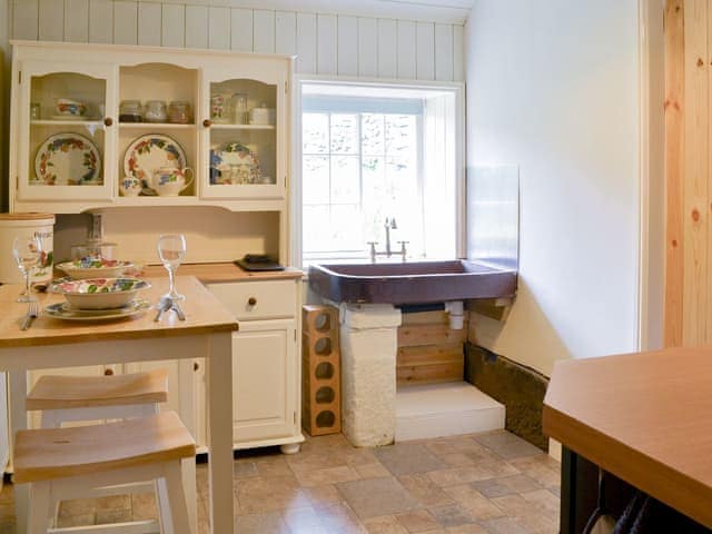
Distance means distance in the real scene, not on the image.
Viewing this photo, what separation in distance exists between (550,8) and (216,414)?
8.32 ft

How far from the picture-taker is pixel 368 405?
3.56m

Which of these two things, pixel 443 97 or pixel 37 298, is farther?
pixel 443 97

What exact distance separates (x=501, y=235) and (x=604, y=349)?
38.4 inches

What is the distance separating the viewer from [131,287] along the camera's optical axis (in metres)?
1.90

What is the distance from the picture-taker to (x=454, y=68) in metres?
4.21

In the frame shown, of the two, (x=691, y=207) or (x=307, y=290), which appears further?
(x=307, y=290)

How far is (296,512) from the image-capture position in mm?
2830

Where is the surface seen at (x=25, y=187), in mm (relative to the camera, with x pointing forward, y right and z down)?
(3219, -1462, -351)

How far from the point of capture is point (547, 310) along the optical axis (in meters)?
3.45

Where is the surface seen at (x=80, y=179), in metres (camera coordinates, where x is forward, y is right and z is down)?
(3.34, -1.26, -0.40)

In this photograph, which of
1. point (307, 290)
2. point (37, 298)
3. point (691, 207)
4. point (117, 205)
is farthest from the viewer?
point (307, 290)

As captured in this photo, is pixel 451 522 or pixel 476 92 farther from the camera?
pixel 476 92

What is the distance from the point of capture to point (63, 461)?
5.31 feet

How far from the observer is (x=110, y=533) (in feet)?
7.71

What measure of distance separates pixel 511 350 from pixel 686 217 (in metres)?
1.30

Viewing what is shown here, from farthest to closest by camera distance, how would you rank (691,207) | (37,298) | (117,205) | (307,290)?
(307,290), (117,205), (691,207), (37,298)

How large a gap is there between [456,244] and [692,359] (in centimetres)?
283

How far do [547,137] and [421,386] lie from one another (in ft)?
5.13

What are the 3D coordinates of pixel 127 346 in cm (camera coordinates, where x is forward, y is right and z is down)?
(172, -54, 19)

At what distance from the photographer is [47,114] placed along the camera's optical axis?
3.29 m

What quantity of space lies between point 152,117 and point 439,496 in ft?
7.10

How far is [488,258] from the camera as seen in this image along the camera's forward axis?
3992 millimetres
